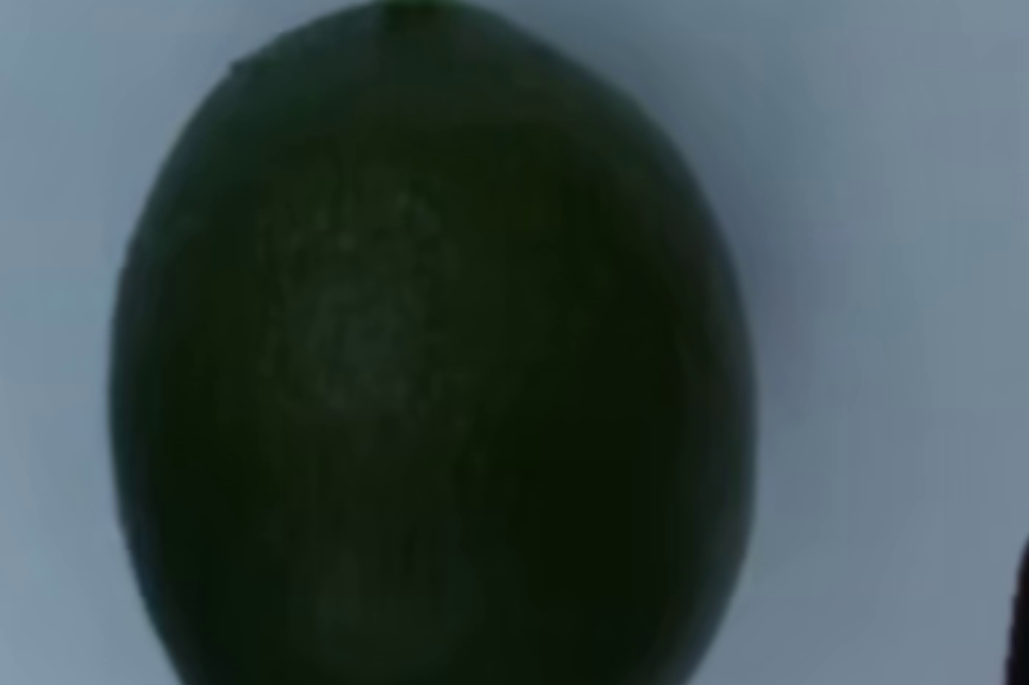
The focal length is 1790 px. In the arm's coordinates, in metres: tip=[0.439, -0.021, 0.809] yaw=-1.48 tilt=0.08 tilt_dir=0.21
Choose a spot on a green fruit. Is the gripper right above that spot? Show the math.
Green fruit: at (436, 366)
Going straight down, the gripper lands at: (315, 486)
Error right in the image ≈ 0.009 m
Error up in the image ≈ 0.010 m
Image right, in the arm's axes = (cos(yaw), sin(yaw)) = (cos(-1.48), sin(-1.48)) = (0.091, -0.996)
Image up, in the arm's axes = (-sin(yaw), cos(yaw)) = (0.996, 0.091)
Move = error right × image right + error up × image up = 0.009 × (0.091, -0.996) + 0.010 × (0.996, 0.091) = (0.011, -0.008) m
Target = tip + move = (0.439, -0.021) + (0.011, -0.008) = (0.450, -0.029) m
Length of the move = √(0.011² + (-0.008)²) = 0.014 m
Lined up (within 0.02 m)? 0.014 < 0.02, so yes
